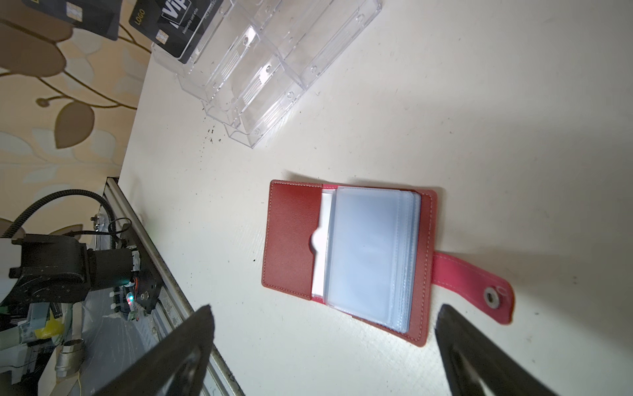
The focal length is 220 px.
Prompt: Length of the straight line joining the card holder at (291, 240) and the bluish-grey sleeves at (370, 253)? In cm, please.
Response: 7.7

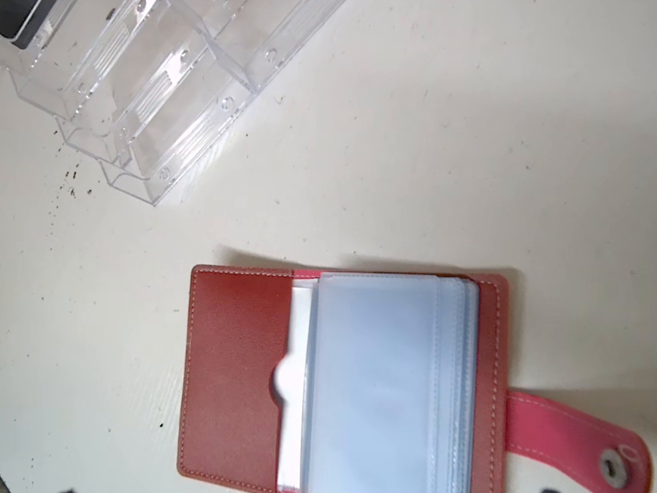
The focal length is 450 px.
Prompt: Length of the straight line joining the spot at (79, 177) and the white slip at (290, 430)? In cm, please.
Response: 23.9

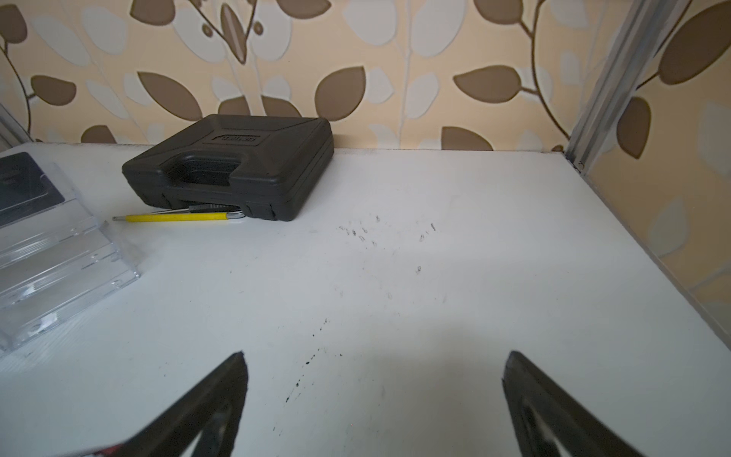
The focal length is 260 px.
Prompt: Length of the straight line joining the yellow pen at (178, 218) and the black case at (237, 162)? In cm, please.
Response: 10.8

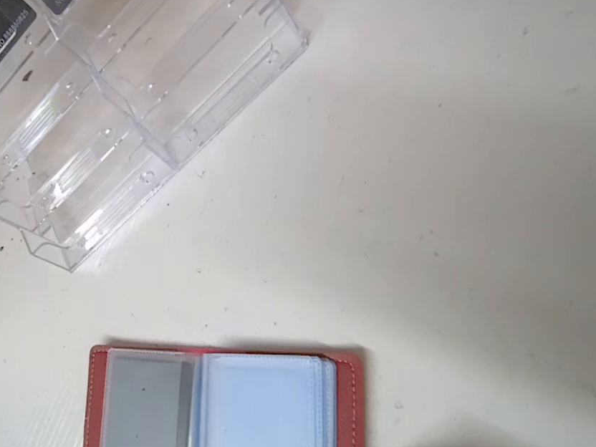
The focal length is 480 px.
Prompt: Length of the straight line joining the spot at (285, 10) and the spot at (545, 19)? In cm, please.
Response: 12.2

